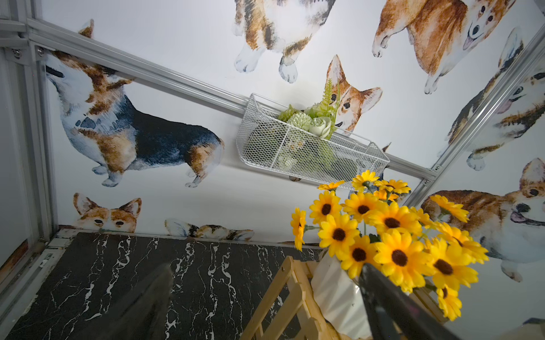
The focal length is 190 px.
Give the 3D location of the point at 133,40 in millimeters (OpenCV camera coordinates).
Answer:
(-251, -222, 359)

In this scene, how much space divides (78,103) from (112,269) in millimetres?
349

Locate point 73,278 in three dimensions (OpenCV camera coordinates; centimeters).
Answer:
(-40.5, 22.3, 39.9)

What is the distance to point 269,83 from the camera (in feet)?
1.52

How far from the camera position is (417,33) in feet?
1.64

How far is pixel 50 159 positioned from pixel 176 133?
26.0 centimetres

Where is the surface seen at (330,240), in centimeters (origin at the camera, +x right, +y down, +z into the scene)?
(6.1, 6.7, 18.1)

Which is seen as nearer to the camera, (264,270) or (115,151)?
(115,151)

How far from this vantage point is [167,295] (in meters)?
0.09

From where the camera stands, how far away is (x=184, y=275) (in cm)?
49.2

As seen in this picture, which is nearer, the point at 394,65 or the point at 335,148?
the point at 335,148

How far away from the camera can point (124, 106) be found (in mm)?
406

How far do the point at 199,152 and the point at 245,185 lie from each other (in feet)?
0.55

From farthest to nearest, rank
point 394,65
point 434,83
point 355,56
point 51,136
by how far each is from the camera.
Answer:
point 434,83 > point 394,65 > point 355,56 > point 51,136

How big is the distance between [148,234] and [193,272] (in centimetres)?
18.6

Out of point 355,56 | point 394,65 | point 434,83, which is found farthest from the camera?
point 434,83

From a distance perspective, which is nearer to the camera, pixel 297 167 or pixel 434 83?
pixel 297 167

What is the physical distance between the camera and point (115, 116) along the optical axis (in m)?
0.41

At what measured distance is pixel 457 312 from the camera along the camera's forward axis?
160 mm

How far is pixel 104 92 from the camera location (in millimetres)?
385

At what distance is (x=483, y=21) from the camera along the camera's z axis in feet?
1.71

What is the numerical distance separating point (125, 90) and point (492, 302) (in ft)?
3.79

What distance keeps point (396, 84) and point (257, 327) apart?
67.0 cm
